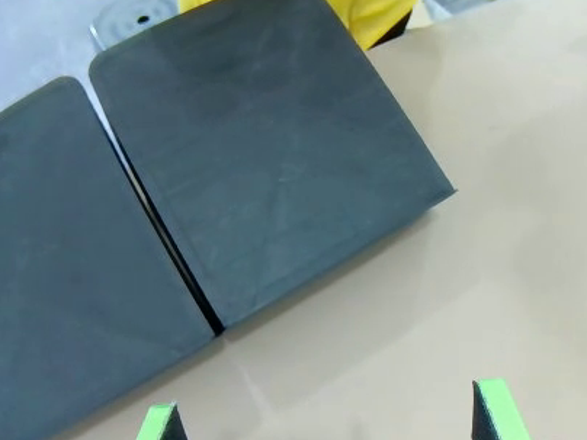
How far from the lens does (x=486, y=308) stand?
43.3 cm

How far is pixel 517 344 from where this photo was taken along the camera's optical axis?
0.417m

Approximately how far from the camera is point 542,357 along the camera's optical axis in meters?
0.410

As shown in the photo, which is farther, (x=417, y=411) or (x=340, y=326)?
(x=340, y=326)

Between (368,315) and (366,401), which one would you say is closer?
(366,401)

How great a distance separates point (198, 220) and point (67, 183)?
110 millimetres

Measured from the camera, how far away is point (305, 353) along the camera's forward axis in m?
0.423

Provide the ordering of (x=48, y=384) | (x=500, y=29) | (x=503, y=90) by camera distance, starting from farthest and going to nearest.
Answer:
(x=500, y=29)
(x=503, y=90)
(x=48, y=384)

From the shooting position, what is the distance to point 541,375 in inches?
15.89

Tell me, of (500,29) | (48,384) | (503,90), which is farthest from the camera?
(500,29)

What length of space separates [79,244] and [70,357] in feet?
0.280

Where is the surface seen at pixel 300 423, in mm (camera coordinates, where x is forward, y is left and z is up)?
(398, -4, -162)

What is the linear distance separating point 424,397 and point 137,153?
30.2cm

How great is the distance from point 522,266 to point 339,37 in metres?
0.263

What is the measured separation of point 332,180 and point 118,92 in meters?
0.189

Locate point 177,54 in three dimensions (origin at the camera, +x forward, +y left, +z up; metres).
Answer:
(0.420, 0.097, 0.139)

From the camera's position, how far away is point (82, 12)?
1.853m

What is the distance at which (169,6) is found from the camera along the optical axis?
1821mm

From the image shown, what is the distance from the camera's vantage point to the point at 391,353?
420 millimetres

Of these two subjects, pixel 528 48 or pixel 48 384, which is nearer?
pixel 48 384

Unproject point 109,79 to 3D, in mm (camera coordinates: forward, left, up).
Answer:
(410, 153, 118)

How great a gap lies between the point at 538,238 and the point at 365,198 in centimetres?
18.4

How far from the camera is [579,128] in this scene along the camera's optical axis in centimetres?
51.4
